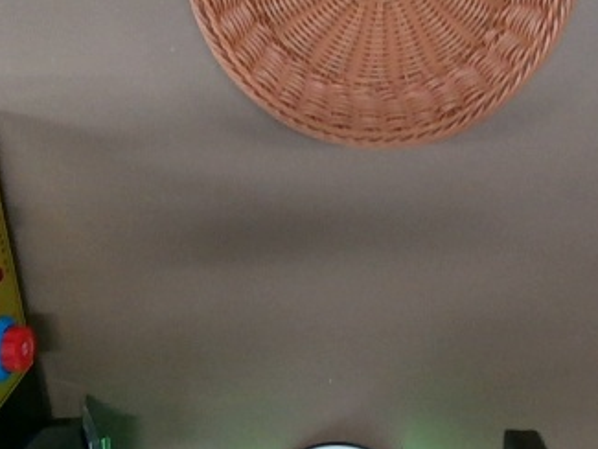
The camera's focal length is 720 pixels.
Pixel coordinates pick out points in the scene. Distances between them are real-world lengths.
Any idea how far pixel (372, 41) is from pixel (142, 414)? Round it. Say it as you would aloud.
eighteen inches

What's the camera depth reading for pixel (10, 297)? Round it. Say it as you would aloud.
twenty-seven inches

Looking at this photo, would you say pixel (142, 414) is nearer to the camera than pixel (372, 41)? Write 1 for yes and 0 for no.
0

Is pixel (429, 45) less than 43 inches from the camera? Write 1 for yes and 0 for no.
1

